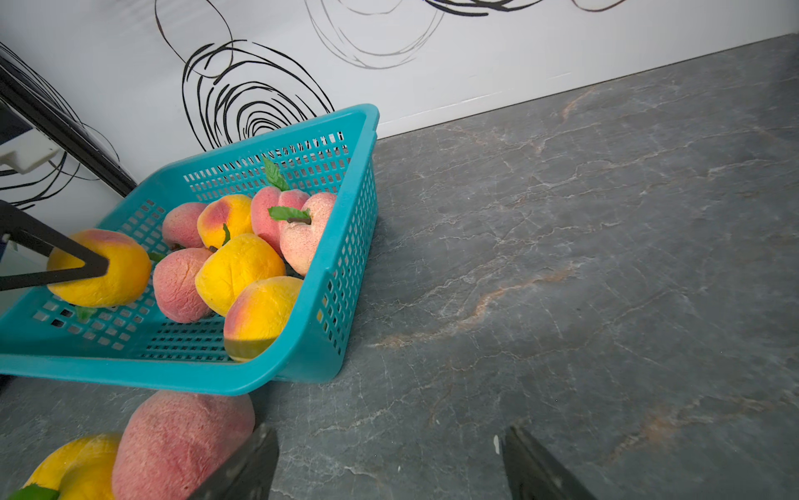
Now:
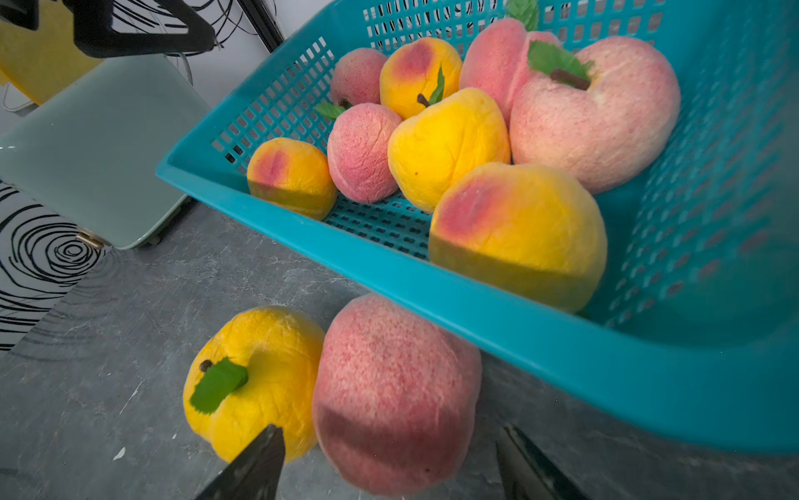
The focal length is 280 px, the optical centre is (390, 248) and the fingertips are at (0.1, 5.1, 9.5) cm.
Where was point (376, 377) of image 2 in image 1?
[147, 440]
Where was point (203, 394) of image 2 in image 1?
out of view
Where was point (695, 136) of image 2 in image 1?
[354, 238]
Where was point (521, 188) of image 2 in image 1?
[254, 296]
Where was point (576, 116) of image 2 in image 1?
[303, 240]
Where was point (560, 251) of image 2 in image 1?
[276, 324]
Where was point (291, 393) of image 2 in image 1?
[101, 483]
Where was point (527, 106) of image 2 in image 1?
[283, 239]
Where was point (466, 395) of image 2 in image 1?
[214, 432]
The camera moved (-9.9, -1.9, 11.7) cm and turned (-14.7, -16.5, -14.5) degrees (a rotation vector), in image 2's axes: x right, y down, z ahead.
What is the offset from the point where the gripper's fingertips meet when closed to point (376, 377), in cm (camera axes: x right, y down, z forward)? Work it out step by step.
Match in image 1: (147, 440)
Lens distortion: small
Corrected for the turn = (147, 440) rotated by (14.7, 16.5, 14.5) degrees = (256, 287)
Parallax in x = 256 − 376 = -120 px
Pixels from centre = 256 − 390 = -134 px
Depth = (focal length × move right − pixels from centre × move ahead) ÷ parallax = (280 × (-9.9) − (-134) × 11.7) ÷ (-120) = (-2772 − (-1567.8)) ÷ (-120) = -1204.2 ÷ (-120) = 10.0 cm
Right of the camera ≈ -0.5 cm
Down from the camera ≈ 4.3 cm
From the fingertips = (right, down, depth) − fingertips = (-0.5, 4.3, 10.0) − (0.1, 5.1, 9.5) = (-0.6, -0.8, 0.5) cm
Would closing now pinch that exact spot? maybe
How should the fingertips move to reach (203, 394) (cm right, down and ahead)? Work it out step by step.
Match in image 1: out of view, so can't triangulate
Depth ≈ 11.3 cm
Right of the camera ≈ -7.6 cm
Down from the camera ≈ 5.5 cm
From the fingertips = (right, down, depth) − fingertips = (-7.6, 5.5, 11.3) − (0.1, 5.1, 9.5) = (-7.7, 0.4, 1.8) cm
Would closing now pinch that exact spot? no
